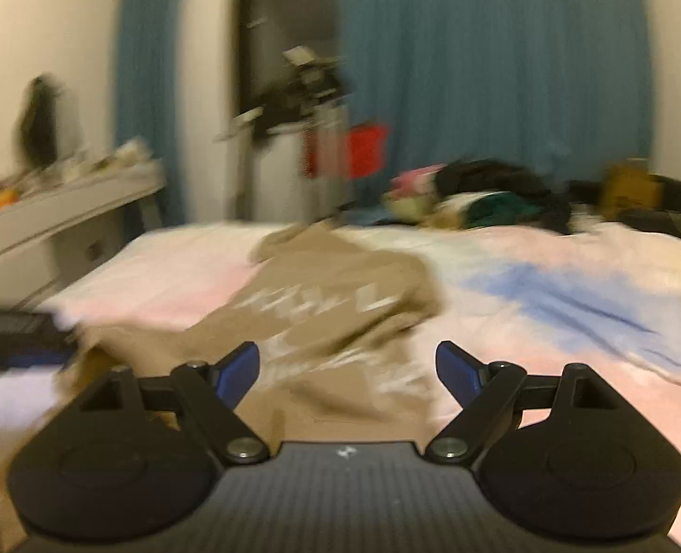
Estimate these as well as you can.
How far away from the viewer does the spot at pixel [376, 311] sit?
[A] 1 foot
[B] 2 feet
[A]
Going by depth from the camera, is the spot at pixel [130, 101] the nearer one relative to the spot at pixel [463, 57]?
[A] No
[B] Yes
[A]
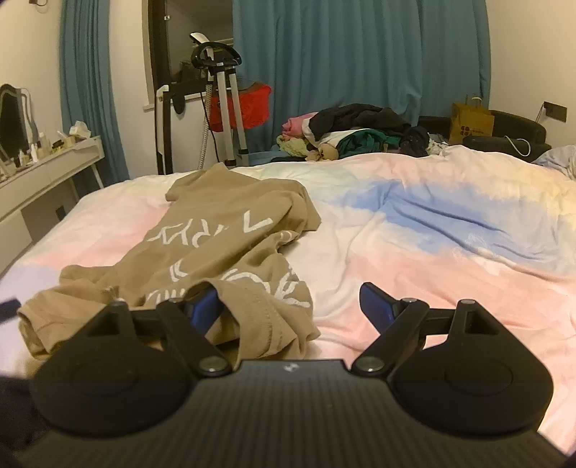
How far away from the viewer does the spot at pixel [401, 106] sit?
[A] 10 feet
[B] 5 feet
[B]
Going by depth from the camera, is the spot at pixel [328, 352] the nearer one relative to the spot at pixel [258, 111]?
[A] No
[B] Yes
[B]
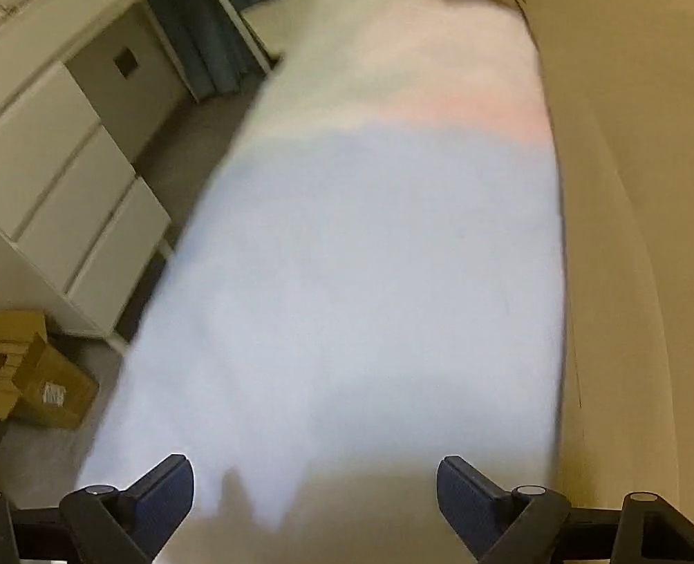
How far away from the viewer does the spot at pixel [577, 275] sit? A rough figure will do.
1 foot
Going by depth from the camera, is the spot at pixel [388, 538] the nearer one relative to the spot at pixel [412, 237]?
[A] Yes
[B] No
[A]
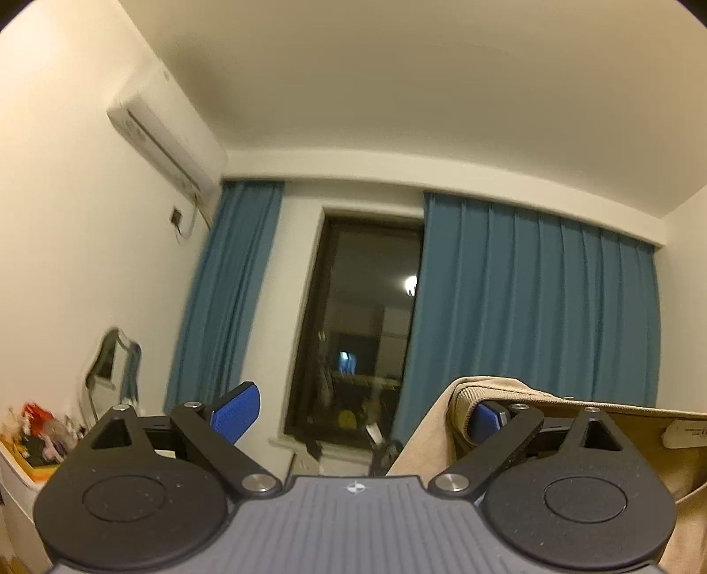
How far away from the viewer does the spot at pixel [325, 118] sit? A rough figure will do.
5 feet
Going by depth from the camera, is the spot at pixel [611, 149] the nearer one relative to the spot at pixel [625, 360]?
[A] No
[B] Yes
[B]
